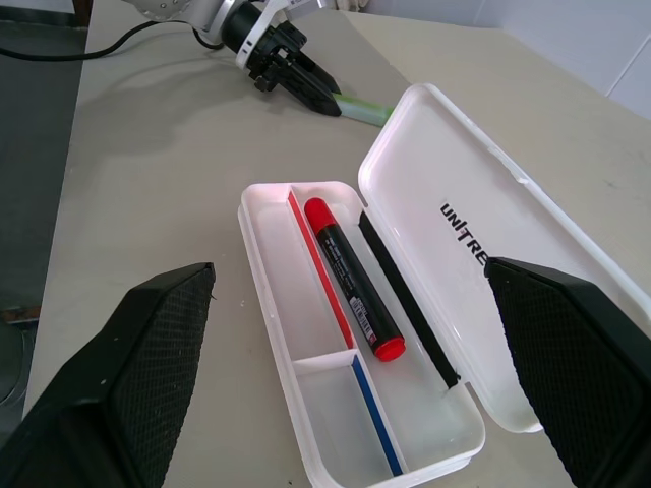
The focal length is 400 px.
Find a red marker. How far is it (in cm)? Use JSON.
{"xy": [385, 340], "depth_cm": 21.2}
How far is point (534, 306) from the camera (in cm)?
8.1
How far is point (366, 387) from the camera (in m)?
0.198
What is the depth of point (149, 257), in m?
0.248
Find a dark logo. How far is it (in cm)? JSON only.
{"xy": [460, 226], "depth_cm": 22.9}
